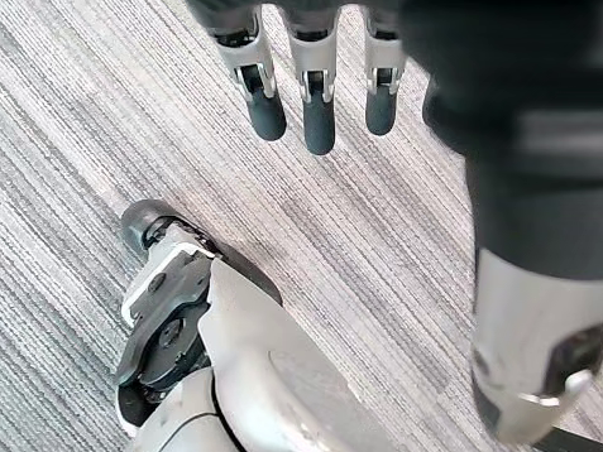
| straight-line distance the point at 393,186 to the point at 383,35 (cm) | 38.5 |
| the point at 348,149 camera distance (cm) | 50.6 |
| Euclidean distance the point at 44,166 to the point at 348,149 (cm) | 35.9 |
| the point at 89,404 to the point at 34,179 dist (cm) | 25.7 |
| camera range to the point at 383,35 (cm) | 13.7 |
